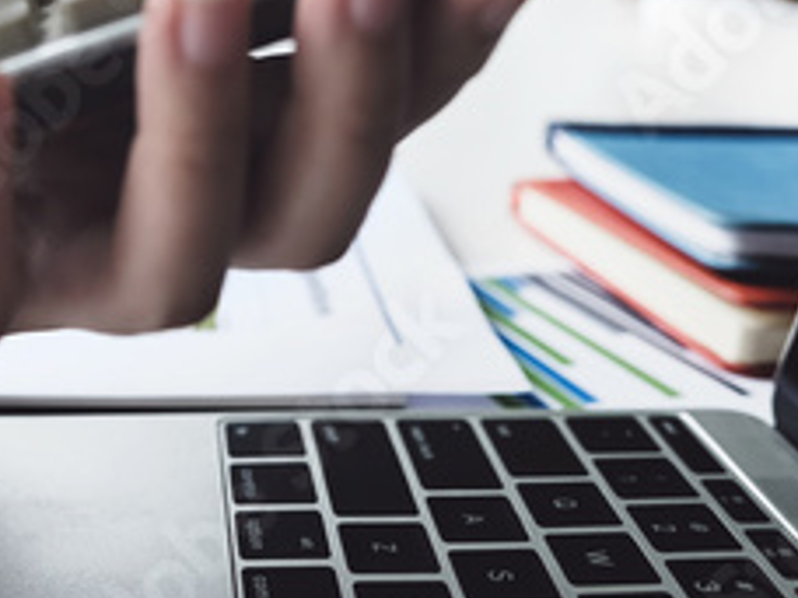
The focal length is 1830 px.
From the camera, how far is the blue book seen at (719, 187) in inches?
19.6 inches
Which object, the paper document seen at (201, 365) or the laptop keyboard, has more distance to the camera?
the paper document
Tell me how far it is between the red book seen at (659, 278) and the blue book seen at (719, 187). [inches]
1.3 inches
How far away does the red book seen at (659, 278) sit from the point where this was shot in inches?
19.1 inches
